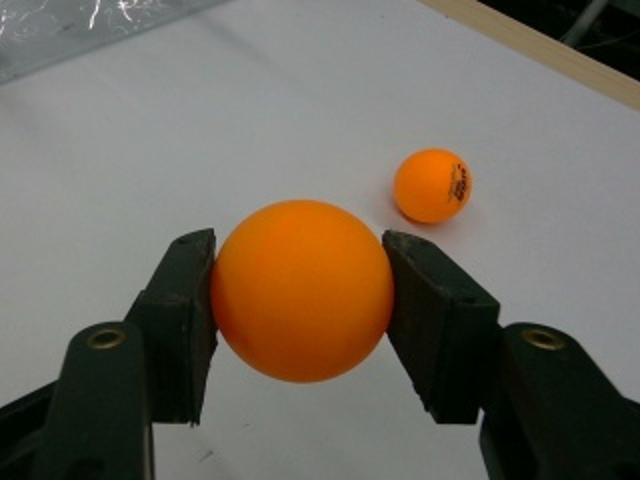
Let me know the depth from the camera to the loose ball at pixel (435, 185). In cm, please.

21.9

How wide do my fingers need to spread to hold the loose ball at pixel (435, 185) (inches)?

1.5

